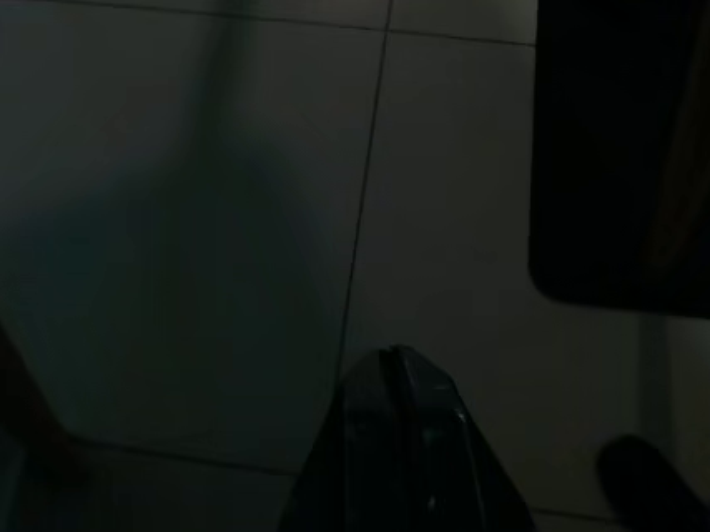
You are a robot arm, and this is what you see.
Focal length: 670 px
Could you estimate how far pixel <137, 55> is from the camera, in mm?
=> 877
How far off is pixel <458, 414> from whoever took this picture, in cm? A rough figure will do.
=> 8
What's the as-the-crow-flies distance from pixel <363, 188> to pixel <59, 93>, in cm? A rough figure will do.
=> 42
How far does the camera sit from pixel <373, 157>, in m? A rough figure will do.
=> 0.82
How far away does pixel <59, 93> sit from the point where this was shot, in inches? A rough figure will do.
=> 34
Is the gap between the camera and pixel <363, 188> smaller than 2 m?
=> yes
